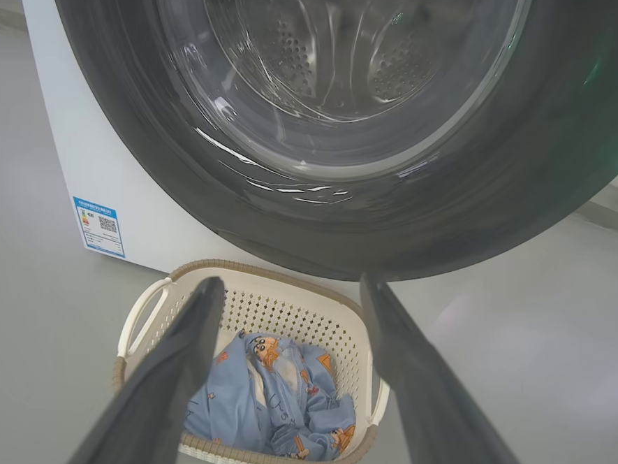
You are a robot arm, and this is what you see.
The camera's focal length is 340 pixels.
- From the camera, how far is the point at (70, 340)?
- 48.1 centimetres.
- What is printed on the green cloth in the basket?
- The cloth is actually blue, and it has orange and brown cartoon-like figures on it.
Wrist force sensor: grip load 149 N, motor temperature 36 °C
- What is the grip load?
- 149 N
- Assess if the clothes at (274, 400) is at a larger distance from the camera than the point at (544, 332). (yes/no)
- no
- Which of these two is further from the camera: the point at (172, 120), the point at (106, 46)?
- That's the point at (172, 120).
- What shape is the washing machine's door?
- The door is round.
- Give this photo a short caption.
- Gripper above a laundry basket by a washer
